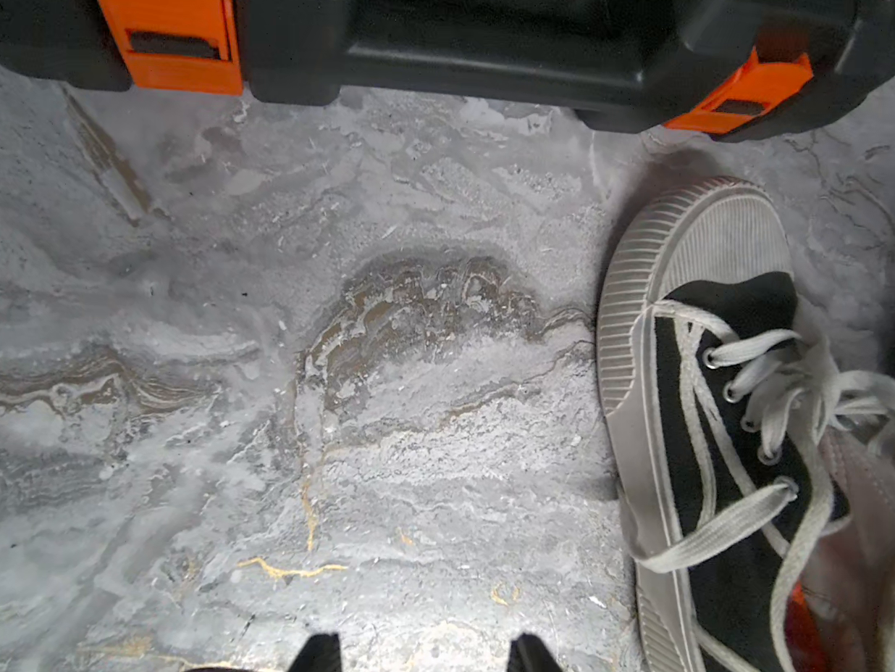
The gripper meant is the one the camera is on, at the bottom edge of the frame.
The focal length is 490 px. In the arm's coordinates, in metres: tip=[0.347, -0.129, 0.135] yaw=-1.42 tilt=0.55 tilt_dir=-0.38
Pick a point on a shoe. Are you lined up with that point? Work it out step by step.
Shoe: at (788, 499)
Where the gripper would land: (344, 514)
Error right in the picture ≈ 0.151 m
Error up in the picture ≈ 0.011 m
Picture right, in the arm's axes = (cos(yaw), sin(yaw)) = (cos(-1.42), sin(-1.42)) = (0.150, -0.989)
Picture up, in the arm's axes = (-sin(yaw), cos(yaw)) = (0.989, 0.150)
Move = error right × picture right + error up × picture up = 0.151 × (0.150, -0.989) + 0.011 × (0.989, 0.150) = (0.034, -0.148) m
Target = tip + move = (0.347, -0.129) + (0.034, -0.148) = (0.381, -0.277) m
Length of the move = √(0.034² + (-0.148)²) = 0.152 m
Lined up (within 0.02 m)? 0.152 ≥ 0.02, so no
